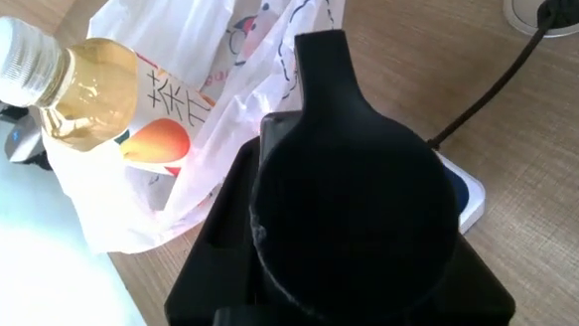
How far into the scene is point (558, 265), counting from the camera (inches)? roughly 6.8 in
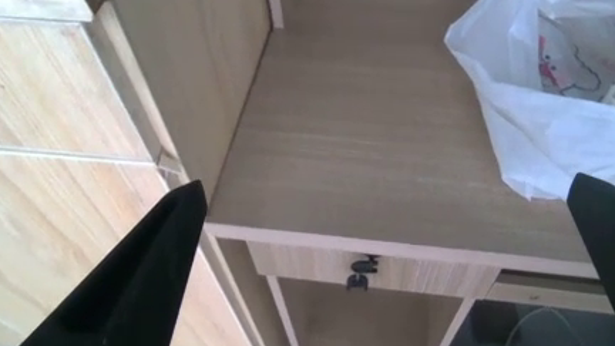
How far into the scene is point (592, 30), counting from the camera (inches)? roughly 23.7 in
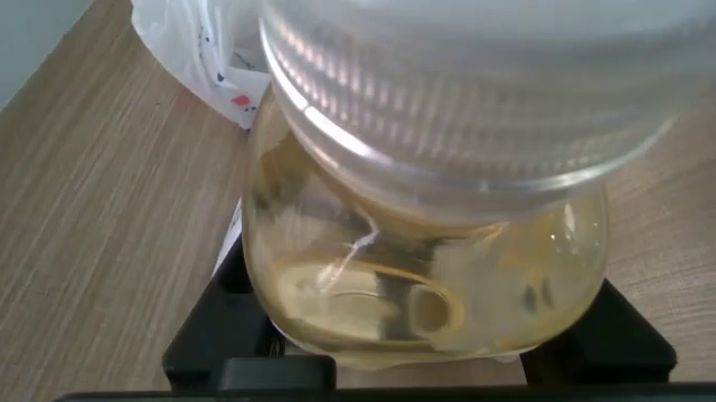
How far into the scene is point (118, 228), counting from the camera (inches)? roughly 8.5 in
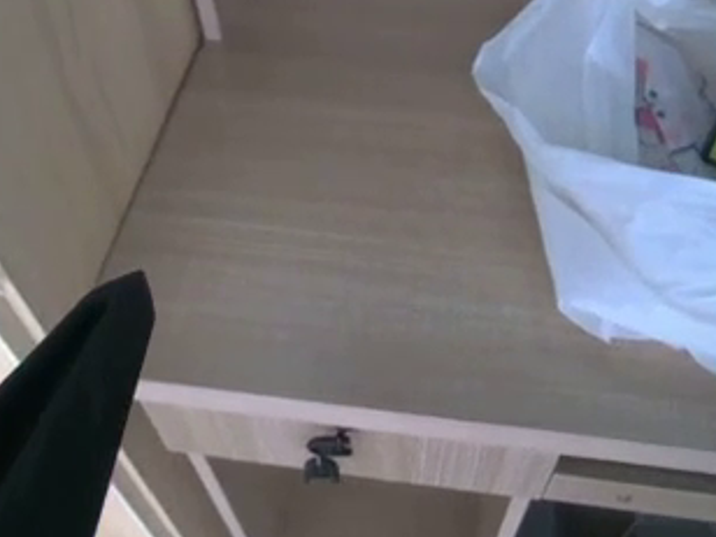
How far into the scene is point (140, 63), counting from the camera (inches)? roughly 21.6 in
